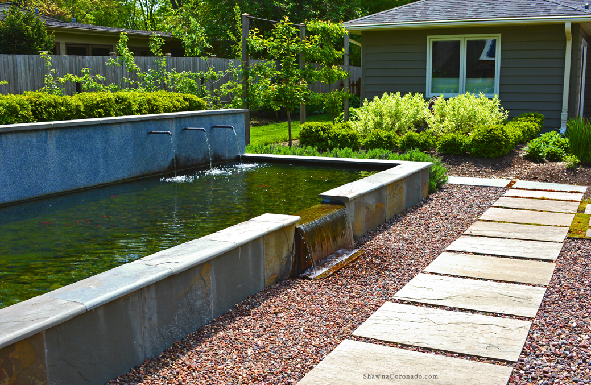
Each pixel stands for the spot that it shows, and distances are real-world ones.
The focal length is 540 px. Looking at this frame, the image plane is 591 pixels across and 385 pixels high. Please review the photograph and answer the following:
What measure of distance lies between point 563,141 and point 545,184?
5.75ft

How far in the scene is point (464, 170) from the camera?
9.23 m

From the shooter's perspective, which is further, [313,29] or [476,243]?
[313,29]

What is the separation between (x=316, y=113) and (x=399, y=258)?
55.7 ft

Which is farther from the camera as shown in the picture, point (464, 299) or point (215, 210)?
point (215, 210)

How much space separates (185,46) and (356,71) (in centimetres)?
1117

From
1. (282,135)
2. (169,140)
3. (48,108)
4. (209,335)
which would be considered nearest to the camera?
(209,335)

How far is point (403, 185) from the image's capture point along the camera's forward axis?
6676 millimetres

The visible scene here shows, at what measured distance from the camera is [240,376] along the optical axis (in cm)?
287

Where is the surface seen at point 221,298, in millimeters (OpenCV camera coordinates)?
(-500, 720, 3639)

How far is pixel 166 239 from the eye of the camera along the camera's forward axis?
14.8 feet

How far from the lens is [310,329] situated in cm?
346

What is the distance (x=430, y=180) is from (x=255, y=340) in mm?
5167

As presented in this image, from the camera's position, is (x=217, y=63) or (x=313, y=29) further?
(x=217, y=63)

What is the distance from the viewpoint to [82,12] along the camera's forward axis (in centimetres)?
3872

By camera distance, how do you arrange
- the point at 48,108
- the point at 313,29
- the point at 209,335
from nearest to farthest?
the point at 209,335 → the point at 48,108 → the point at 313,29

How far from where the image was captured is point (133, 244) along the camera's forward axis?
4.39 meters

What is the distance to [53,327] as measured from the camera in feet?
8.09

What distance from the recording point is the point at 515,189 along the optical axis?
314 inches

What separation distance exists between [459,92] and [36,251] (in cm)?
1092

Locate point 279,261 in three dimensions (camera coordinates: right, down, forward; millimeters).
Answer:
(-133, 558, 4320)

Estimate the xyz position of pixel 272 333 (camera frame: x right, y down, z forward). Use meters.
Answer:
(-0.15, 0.89, 3.39)

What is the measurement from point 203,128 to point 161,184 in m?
1.59
